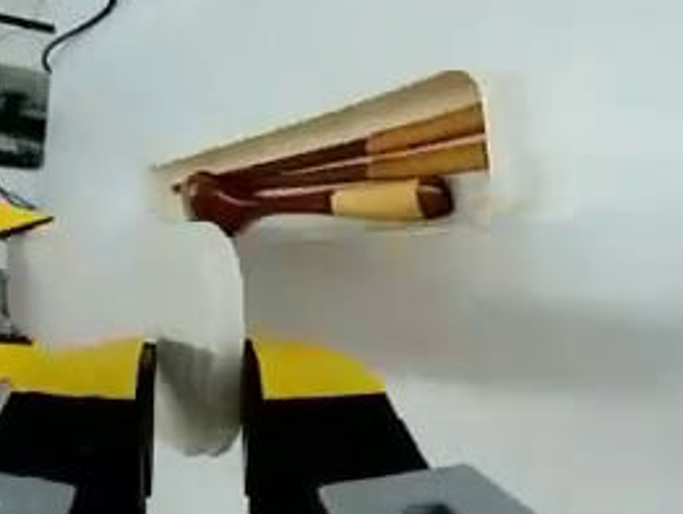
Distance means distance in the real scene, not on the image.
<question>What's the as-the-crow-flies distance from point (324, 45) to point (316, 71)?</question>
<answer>1.3 centimetres</answer>
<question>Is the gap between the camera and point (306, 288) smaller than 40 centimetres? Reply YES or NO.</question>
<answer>YES</answer>
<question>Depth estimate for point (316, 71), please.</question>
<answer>25.4 centimetres</answer>
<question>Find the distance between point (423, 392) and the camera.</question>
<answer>21.3 centimetres</answer>
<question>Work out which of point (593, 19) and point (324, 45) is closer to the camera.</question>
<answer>point (593, 19)</answer>
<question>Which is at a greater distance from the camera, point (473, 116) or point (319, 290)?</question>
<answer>point (319, 290)</answer>
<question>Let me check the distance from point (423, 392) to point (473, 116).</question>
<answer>10.4 centimetres</answer>
